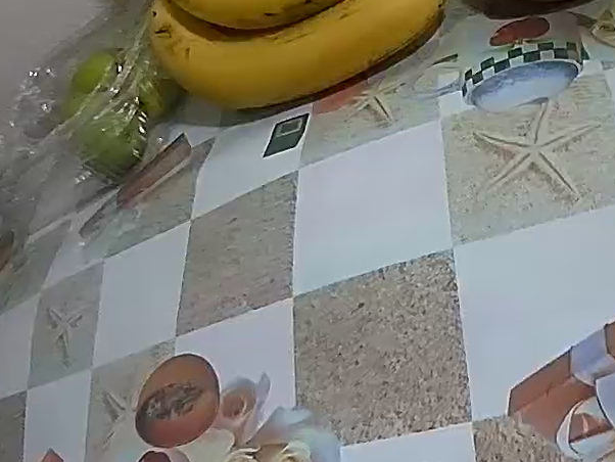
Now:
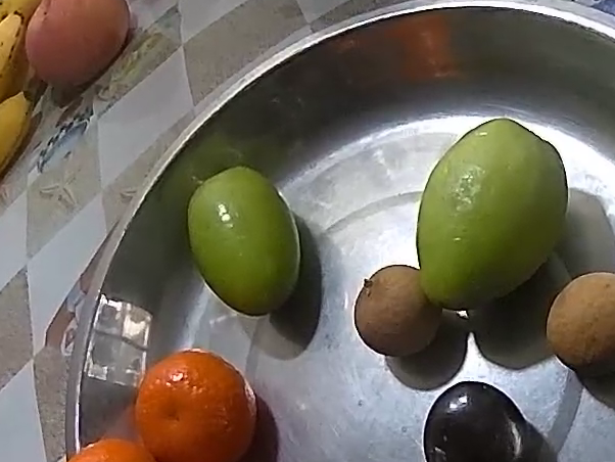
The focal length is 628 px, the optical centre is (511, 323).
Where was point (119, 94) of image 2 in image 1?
out of view
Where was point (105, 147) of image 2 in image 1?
out of view
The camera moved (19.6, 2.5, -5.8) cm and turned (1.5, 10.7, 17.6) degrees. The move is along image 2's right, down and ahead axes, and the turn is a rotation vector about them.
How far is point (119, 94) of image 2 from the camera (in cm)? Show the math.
Match in image 1: out of view, so can't triangulate
Depth ≈ 28.4 cm
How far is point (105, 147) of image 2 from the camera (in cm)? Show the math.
Match in image 1: out of view, so can't triangulate
Depth ≈ 27.0 cm
